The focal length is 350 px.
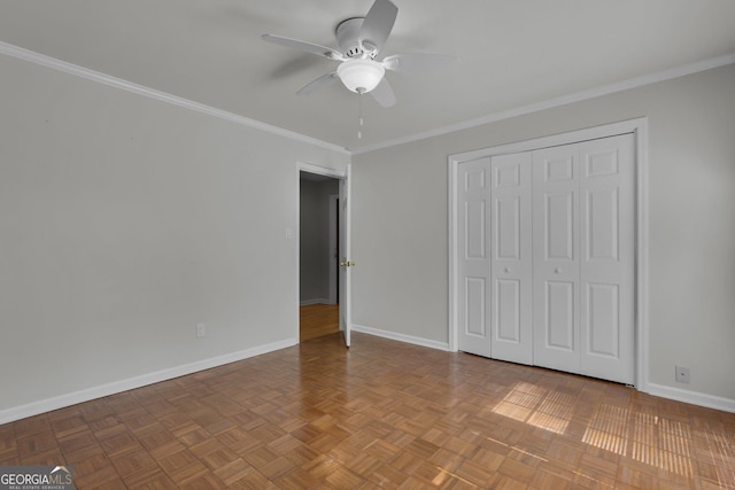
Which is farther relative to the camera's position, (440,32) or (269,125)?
(269,125)

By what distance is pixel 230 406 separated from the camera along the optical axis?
2541mm

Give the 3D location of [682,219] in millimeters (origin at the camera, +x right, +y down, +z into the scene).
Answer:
(2319, -186, 2602)

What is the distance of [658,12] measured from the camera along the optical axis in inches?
76.9

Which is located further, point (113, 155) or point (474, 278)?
point (474, 278)

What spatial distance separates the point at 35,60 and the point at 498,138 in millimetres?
3728

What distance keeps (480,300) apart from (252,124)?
2997 millimetres

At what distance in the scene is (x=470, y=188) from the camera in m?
3.73

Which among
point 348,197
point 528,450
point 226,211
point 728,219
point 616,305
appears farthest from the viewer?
point 348,197

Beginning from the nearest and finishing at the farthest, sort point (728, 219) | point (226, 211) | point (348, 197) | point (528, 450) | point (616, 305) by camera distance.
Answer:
point (528, 450), point (728, 219), point (616, 305), point (226, 211), point (348, 197)

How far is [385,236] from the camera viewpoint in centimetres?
442

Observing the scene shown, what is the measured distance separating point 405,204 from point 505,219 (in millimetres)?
1193

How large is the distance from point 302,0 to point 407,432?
2530 mm

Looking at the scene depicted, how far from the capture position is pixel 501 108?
3330 millimetres

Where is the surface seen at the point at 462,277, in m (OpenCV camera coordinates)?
(1.02, 0.35, 3.81)

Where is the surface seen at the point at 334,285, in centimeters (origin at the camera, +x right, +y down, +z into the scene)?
(-65, 80, 702)

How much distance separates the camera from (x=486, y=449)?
200 centimetres

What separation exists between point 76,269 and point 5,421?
1.03m

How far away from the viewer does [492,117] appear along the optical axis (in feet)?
11.5

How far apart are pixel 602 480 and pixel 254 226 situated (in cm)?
335

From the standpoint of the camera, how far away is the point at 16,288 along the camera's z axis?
2.34 metres

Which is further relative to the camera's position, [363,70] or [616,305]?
[616,305]

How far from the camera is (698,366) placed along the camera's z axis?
254cm
